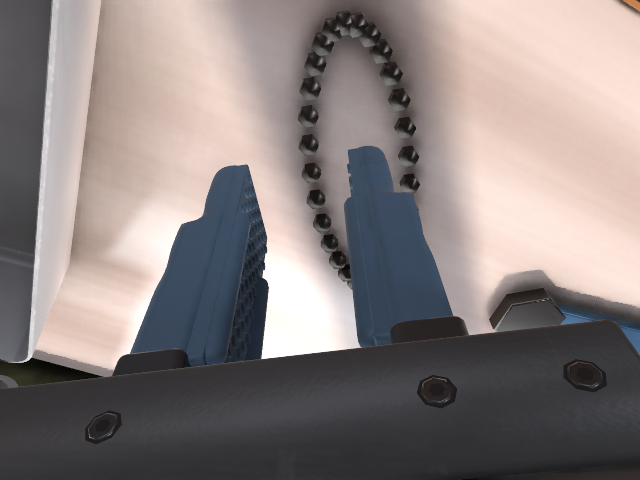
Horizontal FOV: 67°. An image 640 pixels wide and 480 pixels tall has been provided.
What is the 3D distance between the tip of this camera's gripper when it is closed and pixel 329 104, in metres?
0.052

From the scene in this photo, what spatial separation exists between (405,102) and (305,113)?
37 millimetres

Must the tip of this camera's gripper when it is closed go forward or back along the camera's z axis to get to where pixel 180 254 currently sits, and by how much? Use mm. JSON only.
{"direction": "back", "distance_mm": 42}

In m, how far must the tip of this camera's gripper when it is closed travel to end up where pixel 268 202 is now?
0.062

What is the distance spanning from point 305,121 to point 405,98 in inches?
1.49

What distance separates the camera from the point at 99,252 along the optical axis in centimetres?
22.6

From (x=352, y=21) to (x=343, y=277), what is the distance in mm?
111

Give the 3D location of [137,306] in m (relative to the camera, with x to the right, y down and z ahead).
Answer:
(-0.092, 0.033, 0.245)

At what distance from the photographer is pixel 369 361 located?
0.066 m

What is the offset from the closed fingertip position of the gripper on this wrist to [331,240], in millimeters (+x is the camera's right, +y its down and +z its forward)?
(10, 14, 63)

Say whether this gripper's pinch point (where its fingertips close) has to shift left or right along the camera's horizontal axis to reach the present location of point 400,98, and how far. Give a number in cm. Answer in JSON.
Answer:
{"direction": "right", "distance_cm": 3.4}

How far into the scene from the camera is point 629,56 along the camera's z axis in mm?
179

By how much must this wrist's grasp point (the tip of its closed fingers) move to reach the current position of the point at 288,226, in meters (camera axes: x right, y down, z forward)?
(-0.010, 0.008, 0.066)

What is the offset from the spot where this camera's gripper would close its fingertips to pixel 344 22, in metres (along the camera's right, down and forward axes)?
(0.013, -0.059, 0.010)

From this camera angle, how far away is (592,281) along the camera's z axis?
24.1cm

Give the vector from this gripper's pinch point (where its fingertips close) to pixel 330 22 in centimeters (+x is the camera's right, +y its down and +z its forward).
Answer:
(0.8, -5.9, 1.1)

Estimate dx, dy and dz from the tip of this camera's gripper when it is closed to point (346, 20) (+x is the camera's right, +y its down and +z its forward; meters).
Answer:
(0.014, -0.060, 0.010)

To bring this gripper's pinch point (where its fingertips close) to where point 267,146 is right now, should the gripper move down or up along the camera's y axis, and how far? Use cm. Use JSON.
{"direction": "up", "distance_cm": 2.4}

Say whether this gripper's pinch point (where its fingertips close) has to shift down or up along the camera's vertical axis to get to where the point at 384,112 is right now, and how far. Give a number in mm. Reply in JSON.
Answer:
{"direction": "up", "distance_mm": 36}

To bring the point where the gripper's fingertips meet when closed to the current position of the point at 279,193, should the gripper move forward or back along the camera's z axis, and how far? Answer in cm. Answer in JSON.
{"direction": "forward", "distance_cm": 5.6}
